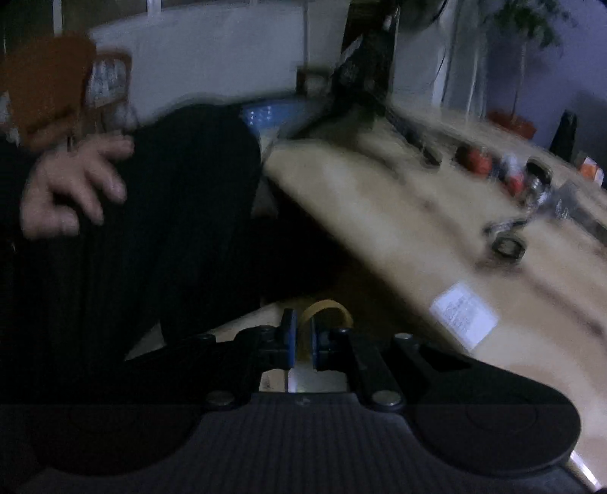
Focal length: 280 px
[request] What's the camera's distance to the point at (x=242, y=97)?
[reply] About 87.5 in
[request] More than 47 in between the camera and the point at (x=199, y=15)?
[reply] Yes
[request] Kindly provide the distance between the point at (x=445, y=69) and the point at (x=242, y=97).
[reply] About 69.0 in
[request] In the actual world, the point at (x=425, y=330) is how far from the point at (x=455, y=208)?
[reply] About 6.3 in
[request] Identify whichever of the point at (x=455, y=208) and the point at (x=526, y=279) lies farther from the camera.
[reply] The point at (x=455, y=208)
[request] How do the point at (x=445, y=69) and the point at (x=425, y=330) compare, which is closer to the camera?
[reply] The point at (x=425, y=330)
[request] Tell me the distance from the viewpoint to the point at (x=502, y=320).
[reply] About 6.4 in
